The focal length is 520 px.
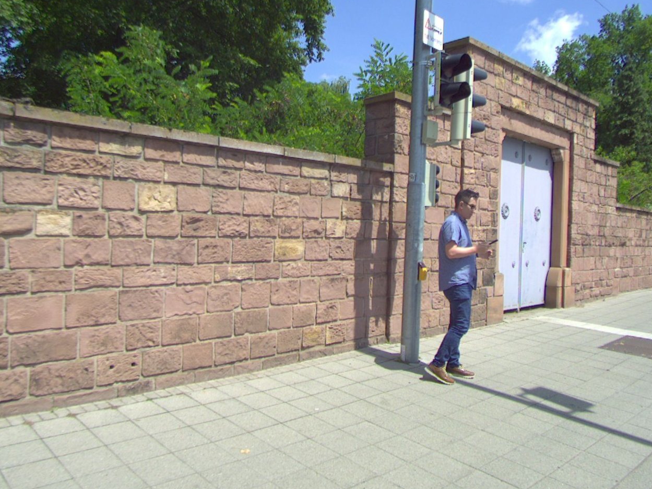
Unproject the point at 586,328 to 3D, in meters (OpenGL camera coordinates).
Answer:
(3.79, -1.17, -8.03)

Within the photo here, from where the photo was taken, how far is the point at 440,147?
7006 millimetres

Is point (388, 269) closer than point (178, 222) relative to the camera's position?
No

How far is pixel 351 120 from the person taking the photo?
25.3 ft

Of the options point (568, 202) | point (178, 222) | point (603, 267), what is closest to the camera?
point (178, 222)

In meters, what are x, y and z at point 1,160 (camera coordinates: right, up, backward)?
(-2.19, 0.54, -3.30)

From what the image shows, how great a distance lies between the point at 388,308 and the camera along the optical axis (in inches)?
252

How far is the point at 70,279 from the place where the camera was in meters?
3.70

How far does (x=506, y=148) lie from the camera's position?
880cm

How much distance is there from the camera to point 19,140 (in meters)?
3.41

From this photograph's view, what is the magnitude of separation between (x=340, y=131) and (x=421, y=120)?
138 inches

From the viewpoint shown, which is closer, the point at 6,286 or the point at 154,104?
the point at 6,286

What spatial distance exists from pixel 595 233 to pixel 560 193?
1.56 m

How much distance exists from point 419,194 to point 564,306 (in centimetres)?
566

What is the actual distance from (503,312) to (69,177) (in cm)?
665

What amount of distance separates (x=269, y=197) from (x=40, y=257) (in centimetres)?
217

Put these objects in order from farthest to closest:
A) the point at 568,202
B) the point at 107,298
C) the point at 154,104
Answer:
the point at 568,202
the point at 154,104
the point at 107,298

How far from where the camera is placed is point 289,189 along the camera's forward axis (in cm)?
518

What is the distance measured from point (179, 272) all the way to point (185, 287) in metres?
0.13

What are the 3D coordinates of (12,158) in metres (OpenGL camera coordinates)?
(-2.15, 0.57, -3.36)

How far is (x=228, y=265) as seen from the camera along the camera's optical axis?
15.4 feet

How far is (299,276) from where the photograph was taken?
17.6 ft
